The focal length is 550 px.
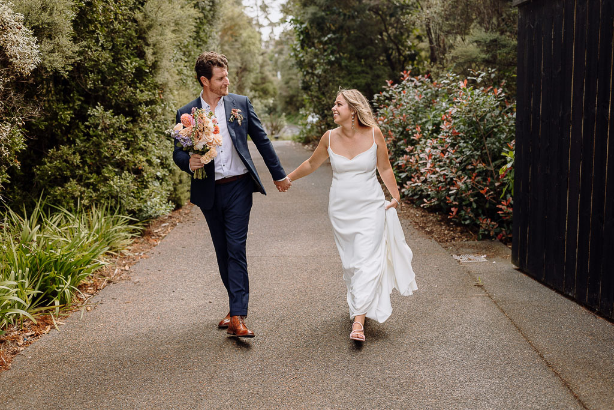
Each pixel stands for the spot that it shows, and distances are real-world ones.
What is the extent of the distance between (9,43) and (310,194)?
6839 millimetres

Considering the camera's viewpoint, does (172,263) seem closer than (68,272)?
No

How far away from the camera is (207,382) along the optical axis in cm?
371

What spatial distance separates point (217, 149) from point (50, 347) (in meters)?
2.04

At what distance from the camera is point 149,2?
307 inches

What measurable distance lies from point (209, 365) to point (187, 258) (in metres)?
3.00

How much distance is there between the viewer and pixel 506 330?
4434 millimetres

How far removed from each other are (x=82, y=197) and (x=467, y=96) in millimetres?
5408

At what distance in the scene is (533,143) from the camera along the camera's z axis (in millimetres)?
5660

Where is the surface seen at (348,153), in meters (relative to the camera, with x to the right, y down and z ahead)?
(0.34, -0.41, 4.48)

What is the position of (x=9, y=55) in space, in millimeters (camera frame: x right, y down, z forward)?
(-2592, -1300, 4816)

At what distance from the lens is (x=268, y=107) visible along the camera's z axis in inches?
1264

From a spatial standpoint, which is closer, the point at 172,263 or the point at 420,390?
the point at 420,390

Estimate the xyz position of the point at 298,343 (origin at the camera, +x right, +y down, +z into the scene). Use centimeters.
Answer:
(-7, 108, 430)

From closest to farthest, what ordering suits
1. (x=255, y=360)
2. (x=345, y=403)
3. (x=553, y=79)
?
(x=345, y=403)
(x=255, y=360)
(x=553, y=79)

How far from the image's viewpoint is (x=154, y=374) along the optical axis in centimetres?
386

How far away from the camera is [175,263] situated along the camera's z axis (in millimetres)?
6617

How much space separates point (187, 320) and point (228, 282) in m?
0.72

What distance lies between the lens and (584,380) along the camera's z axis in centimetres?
358

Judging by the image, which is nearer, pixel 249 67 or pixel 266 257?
pixel 266 257

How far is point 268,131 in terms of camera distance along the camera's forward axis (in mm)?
29344

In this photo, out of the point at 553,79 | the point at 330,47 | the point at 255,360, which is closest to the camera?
the point at 255,360

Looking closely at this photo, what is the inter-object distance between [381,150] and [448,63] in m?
8.04
